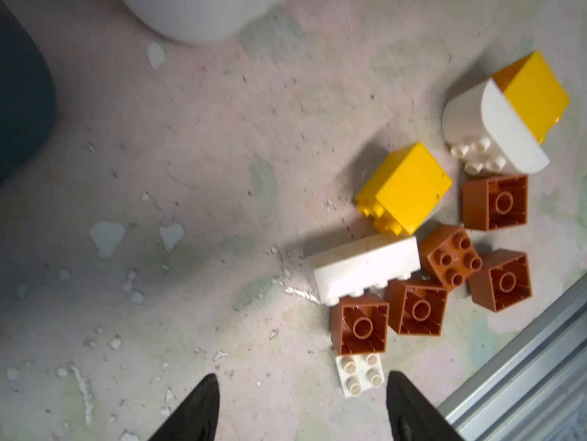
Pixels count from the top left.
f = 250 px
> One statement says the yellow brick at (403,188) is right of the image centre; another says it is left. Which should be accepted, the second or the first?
the first
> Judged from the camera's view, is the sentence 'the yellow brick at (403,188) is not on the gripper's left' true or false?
true
